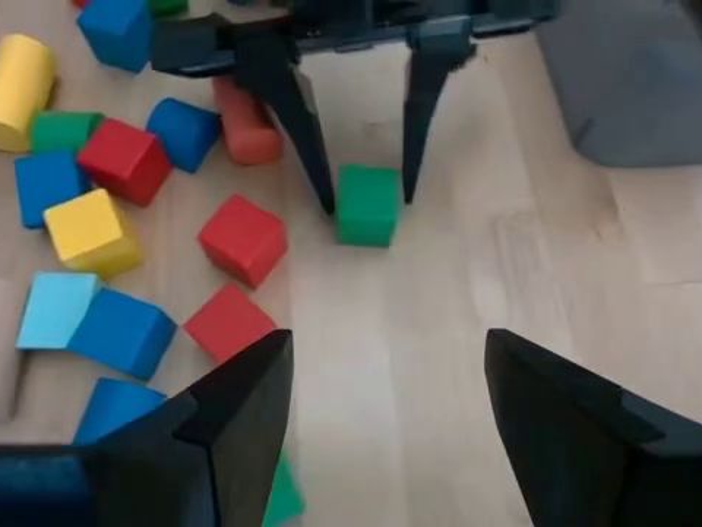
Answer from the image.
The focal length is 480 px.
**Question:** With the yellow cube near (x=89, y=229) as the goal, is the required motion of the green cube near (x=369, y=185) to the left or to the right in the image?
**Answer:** Left

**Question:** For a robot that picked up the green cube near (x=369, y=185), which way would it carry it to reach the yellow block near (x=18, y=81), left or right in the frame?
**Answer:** Left

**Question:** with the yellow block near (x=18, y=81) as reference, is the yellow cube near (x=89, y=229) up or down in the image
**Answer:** Down

